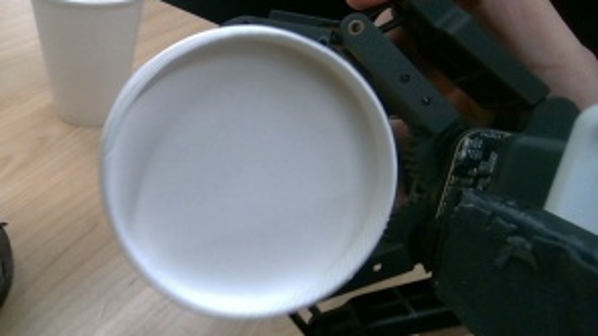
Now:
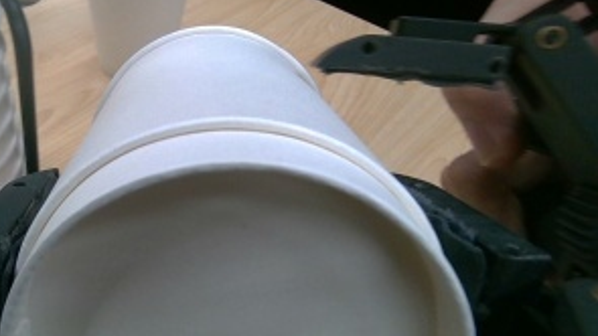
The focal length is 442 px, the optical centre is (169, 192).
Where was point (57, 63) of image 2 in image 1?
[14, 111]
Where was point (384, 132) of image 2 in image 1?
hidden
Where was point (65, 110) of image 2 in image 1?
[23, 156]
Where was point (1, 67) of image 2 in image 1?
out of view
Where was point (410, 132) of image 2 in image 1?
hidden
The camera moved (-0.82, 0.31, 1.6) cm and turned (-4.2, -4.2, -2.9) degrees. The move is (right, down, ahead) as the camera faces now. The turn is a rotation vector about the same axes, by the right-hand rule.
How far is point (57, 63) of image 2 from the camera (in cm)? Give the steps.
Same point in image 1: (14, 111)
Lens distortion: small
Without the rotation = (14, 111) rotated by (4.2, 4.2, 2.9) degrees = (52, 72)
Disparity in y = 72 - 63 = 9 px, too small to triangulate
Depth ≈ 35.8 cm
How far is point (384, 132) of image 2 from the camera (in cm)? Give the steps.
Same point in image 1: hidden, so can't triangulate
Depth ≈ 33.9 cm
